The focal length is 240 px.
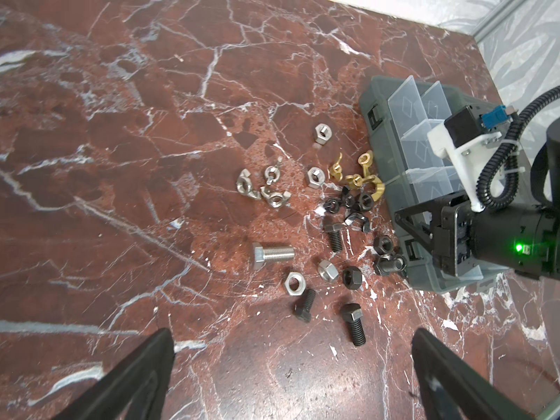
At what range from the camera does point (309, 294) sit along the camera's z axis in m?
0.266

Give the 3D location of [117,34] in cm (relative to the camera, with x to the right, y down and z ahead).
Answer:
(-19.3, -19.6, 29.4)

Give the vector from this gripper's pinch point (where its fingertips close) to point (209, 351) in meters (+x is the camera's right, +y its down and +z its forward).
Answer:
(-0.073, 0.078, 0.140)

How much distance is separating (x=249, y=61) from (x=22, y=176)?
28.0 centimetres

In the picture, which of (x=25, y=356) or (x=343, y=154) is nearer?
(x=25, y=356)

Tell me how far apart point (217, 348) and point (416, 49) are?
24.31 inches

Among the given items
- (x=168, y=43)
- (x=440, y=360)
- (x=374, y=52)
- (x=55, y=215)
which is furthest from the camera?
(x=374, y=52)

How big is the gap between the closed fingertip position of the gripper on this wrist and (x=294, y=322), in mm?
182

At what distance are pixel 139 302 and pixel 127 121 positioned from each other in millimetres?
181

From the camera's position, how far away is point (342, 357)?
0.878 feet

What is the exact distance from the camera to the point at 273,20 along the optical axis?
37.7 cm

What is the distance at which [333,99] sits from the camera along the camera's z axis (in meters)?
0.371

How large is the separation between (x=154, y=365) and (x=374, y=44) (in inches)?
21.55

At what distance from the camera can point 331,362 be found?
0.862 ft

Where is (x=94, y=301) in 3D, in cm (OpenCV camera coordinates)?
(-16.3, 7.6, 22.1)

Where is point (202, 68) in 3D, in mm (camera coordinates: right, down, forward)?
(-101, -173, 316)

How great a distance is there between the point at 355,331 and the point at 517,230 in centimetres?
17.9

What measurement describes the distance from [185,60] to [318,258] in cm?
29.2

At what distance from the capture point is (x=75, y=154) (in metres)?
0.247

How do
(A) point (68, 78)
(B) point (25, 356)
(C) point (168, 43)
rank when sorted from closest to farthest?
(B) point (25, 356) < (A) point (68, 78) < (C) point (168, 43)

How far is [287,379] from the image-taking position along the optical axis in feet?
0.808

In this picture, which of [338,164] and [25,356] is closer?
[25,356]

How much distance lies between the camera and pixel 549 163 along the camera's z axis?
14.6 cm

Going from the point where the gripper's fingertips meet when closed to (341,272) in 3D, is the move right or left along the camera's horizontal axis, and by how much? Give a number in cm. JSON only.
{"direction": "right", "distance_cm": 7.3}

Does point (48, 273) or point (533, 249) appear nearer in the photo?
point (533, 249)

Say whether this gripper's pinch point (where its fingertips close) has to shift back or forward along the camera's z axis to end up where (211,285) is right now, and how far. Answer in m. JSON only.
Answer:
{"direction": "forward", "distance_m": 0.156}

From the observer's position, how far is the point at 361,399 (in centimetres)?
26.1
